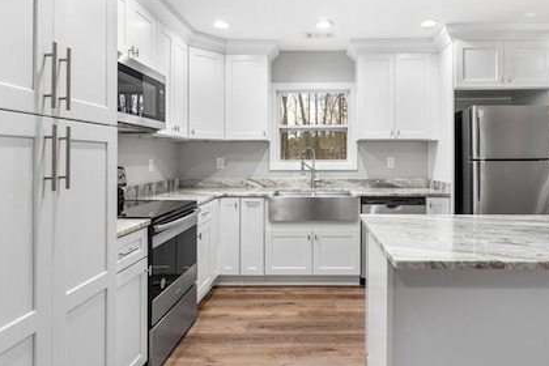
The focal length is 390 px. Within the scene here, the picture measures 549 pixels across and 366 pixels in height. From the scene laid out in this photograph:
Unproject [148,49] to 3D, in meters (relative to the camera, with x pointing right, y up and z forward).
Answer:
(-0.91, 0.99, 3.00)

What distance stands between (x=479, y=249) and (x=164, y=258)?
5.82 feet

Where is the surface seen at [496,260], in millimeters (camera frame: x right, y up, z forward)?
(678, -239, 1136)

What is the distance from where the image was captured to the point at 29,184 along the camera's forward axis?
1.29 meters

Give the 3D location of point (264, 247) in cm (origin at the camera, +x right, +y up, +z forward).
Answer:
(-7, -61, 381)

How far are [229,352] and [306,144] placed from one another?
248 cm

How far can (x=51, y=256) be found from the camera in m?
1.39

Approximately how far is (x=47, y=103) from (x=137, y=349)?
141 centimetres

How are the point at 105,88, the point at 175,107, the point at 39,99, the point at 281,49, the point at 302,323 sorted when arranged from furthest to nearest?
1. the point at 281,49
2. the point at 175,107
3. the point at 302,323
4. the point at 105,88
5. the point at 39,99

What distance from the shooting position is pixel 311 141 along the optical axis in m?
4.44

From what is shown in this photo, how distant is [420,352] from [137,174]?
277 centimetres

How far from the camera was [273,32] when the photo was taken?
12.1ft

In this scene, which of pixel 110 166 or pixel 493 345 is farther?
pixel 110 166

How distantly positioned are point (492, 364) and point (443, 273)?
0.37 m

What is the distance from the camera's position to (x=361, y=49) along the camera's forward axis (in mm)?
3842

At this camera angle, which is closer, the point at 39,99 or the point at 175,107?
the point at 39,99

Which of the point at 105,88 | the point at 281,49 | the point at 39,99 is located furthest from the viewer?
the point at 281,49

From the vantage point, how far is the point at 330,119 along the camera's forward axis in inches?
173

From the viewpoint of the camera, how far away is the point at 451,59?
3.41 m

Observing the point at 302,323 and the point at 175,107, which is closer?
the point at 302,323

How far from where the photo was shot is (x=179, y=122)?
363 centimetres

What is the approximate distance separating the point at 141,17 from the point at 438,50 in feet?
8.90

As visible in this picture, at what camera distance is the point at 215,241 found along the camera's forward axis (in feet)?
12.1
